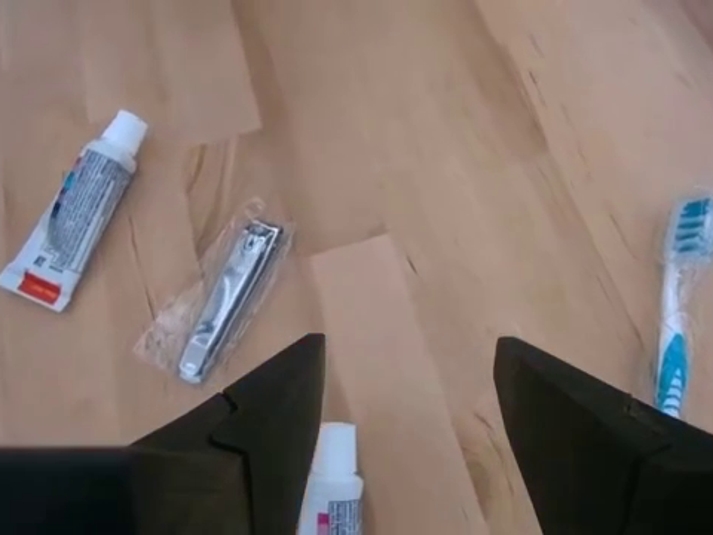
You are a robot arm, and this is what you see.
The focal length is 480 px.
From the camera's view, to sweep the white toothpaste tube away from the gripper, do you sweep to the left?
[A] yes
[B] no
[A] yes

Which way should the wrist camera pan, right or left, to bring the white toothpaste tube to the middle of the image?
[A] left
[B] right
[A] left

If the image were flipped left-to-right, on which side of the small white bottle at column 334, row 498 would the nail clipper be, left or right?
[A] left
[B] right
[B] right

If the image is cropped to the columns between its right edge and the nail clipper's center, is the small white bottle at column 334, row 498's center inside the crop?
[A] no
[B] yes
[B] yes

